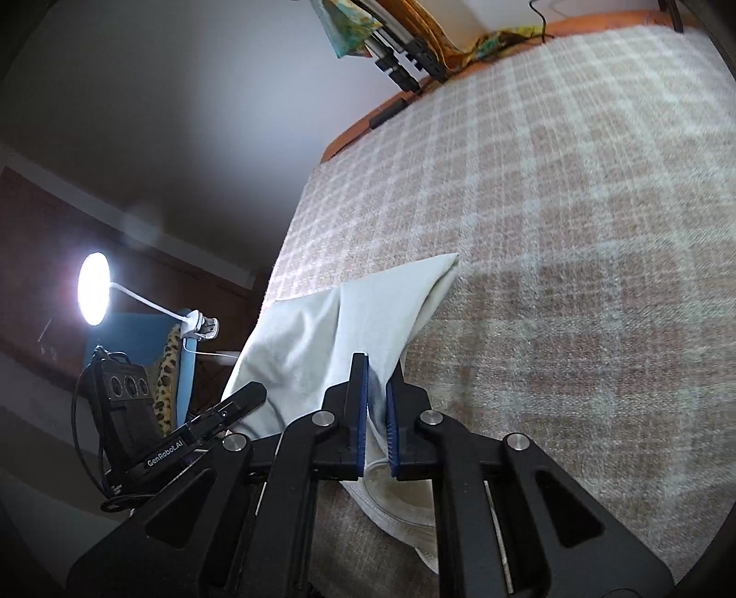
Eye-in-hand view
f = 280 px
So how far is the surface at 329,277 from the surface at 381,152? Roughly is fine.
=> approximately 171 mm
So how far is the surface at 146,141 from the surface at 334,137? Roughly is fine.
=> approximately 627 mm
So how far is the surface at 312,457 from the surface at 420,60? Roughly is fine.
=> approximately 409 mm
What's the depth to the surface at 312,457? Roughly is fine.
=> approximately 62 mm
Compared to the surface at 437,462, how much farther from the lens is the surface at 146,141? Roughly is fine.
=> approximately 516 mm
